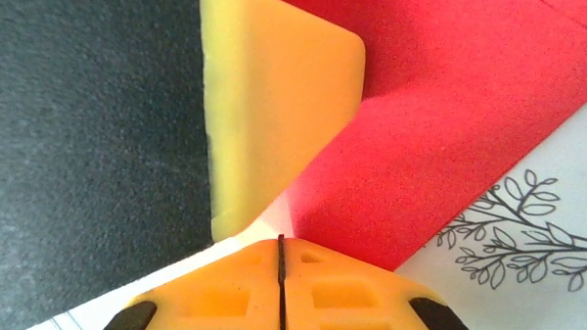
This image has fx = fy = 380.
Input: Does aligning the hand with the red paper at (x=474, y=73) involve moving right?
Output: yes
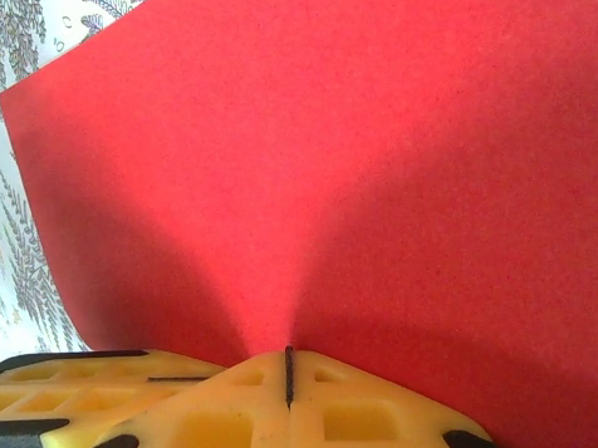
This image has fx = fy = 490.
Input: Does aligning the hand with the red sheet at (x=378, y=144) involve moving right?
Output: yes
